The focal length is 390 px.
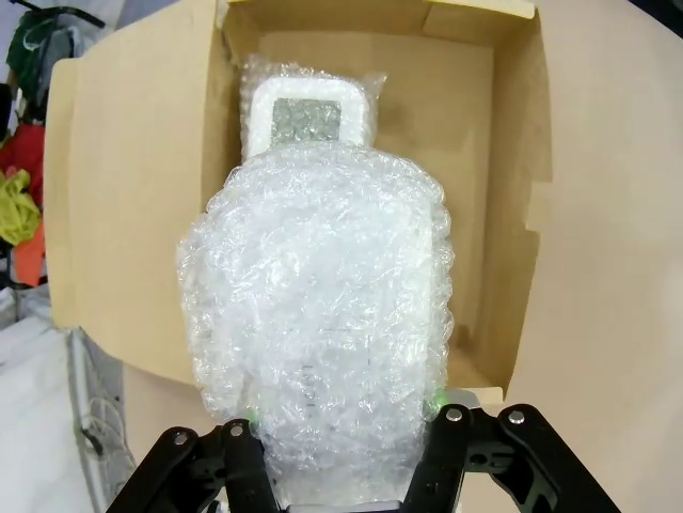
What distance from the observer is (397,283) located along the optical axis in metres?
0.111

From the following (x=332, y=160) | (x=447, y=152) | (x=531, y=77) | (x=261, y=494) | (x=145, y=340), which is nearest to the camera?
(x=261, y=494)

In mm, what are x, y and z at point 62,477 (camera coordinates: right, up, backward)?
(-1228, -933, -1176)

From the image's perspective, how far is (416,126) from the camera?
0.268 meters

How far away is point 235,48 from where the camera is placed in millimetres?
210

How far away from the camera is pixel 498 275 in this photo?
0.255 metres

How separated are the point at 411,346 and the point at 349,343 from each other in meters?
0.018

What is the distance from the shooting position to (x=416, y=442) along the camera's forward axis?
0.346 feet

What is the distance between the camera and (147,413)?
334 millimetres

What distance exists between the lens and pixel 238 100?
229mm

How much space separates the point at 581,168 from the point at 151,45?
32.8cm

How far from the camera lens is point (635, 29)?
235 mm

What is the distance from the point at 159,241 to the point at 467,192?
0.714ft

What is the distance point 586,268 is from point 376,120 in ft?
0.698

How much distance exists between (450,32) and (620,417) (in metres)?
0.399

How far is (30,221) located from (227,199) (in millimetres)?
1328

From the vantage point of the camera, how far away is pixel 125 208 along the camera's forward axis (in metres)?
0.225

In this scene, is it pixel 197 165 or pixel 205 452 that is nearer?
pixel 205 452

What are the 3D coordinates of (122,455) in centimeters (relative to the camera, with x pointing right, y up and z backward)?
(-100.8, -87.5, -140.6)

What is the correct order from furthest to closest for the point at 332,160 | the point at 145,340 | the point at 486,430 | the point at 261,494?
the point at 145,340 > the point at 332,160 > the point at 486,430 > the point at 261,494

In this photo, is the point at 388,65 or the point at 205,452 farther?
the point at 388,65

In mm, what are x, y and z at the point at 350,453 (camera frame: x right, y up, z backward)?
(2, -56, -105)

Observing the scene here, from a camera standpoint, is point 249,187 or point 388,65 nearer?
point 249,187
